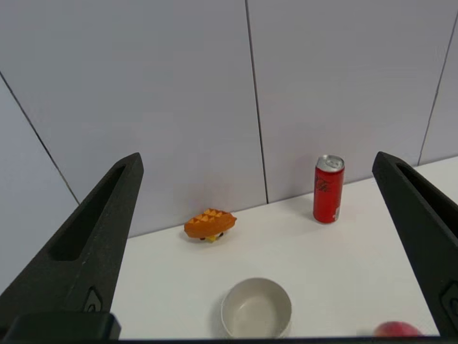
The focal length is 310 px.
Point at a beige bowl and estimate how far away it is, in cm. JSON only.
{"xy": [256, 304], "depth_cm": 53.6}
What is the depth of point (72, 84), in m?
0.50
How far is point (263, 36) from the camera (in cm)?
52.2
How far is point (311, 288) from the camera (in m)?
0.55
